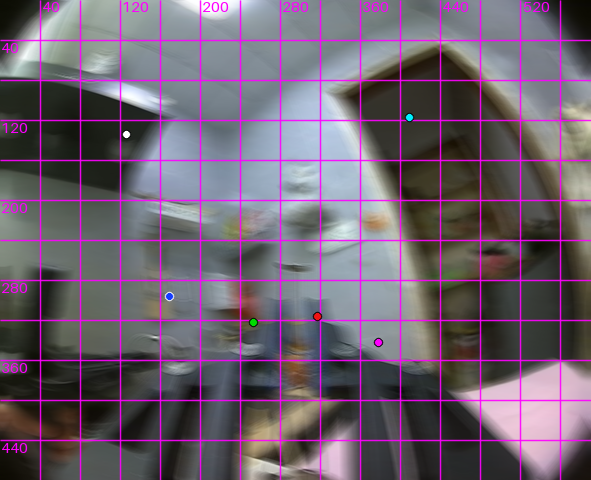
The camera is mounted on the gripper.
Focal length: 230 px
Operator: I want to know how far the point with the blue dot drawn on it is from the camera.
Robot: about 78.6 centimetres
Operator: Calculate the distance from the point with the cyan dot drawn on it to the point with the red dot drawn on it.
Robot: about 200.8 centimetres
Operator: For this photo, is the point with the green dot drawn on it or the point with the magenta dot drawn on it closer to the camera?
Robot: the point with the magenta dot drawn on it
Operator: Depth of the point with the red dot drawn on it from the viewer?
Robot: about 10.4 centimetres
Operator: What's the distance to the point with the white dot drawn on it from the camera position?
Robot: about 50.1 centimetres
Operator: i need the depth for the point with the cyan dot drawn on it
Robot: about 148.7 centimetres
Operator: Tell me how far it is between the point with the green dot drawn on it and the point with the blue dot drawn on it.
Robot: about 42.0 centimetres
